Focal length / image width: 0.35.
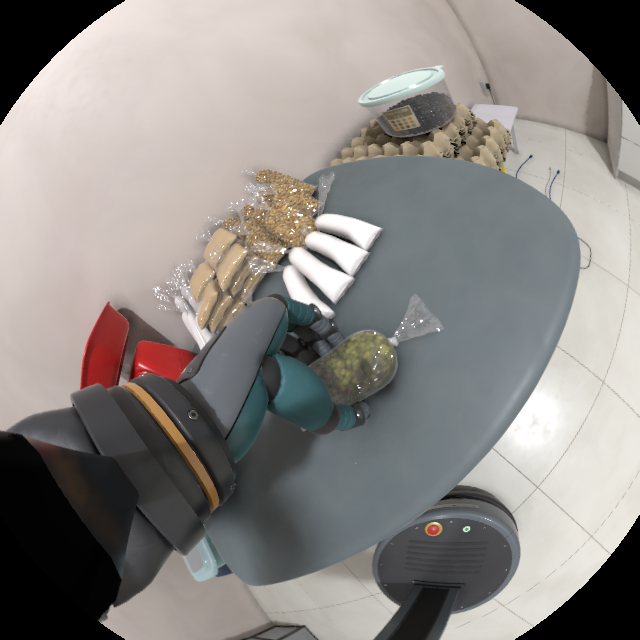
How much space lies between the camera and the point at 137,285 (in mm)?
394

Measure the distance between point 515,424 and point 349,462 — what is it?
70.4cm

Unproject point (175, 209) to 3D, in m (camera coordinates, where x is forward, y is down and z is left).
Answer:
(0.372, -0.236, 0.308)

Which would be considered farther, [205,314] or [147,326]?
[147,326]

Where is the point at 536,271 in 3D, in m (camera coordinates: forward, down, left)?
(0.119, -0.039, -0.174)

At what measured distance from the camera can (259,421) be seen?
80 mm

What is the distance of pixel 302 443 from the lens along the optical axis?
0.209 m

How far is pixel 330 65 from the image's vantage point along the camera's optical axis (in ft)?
1.066

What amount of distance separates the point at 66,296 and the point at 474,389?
28.54 inches

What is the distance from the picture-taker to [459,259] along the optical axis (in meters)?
0.170

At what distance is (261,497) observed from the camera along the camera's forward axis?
0.212 meters

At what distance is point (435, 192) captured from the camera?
20.8 cm

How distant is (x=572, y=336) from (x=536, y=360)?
0.762 m

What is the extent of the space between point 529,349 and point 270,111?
2.026ft

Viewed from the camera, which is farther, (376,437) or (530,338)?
(376,437)

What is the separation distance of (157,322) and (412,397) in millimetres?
567

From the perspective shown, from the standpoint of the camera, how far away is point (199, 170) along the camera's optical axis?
0.357 m

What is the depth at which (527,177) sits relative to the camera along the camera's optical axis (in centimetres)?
61.7

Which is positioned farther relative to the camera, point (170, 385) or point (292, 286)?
point (292, 286)

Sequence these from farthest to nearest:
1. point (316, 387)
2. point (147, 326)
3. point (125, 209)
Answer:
1. point (147, 326)
2. point (125, 209)
3. point (316, 387)

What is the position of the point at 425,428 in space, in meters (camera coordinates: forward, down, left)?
(0.144, 0.082, -0.080)

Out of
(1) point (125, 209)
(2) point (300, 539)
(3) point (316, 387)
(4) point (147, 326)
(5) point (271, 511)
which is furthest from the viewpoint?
(4) point (147, 326)

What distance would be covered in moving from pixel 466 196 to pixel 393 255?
0.110 meters
